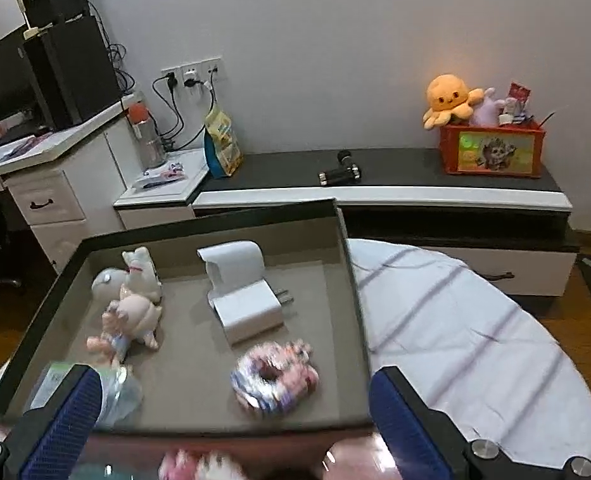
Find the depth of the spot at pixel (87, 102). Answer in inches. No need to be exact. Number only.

45

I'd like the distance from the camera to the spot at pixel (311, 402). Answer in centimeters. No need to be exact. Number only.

25

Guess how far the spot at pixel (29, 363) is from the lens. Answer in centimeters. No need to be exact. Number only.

26

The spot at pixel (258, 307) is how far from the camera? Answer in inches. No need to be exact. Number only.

12

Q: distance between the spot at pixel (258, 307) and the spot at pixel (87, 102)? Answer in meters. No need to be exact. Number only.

1.20

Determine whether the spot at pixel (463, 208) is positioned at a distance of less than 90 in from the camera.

Yes.

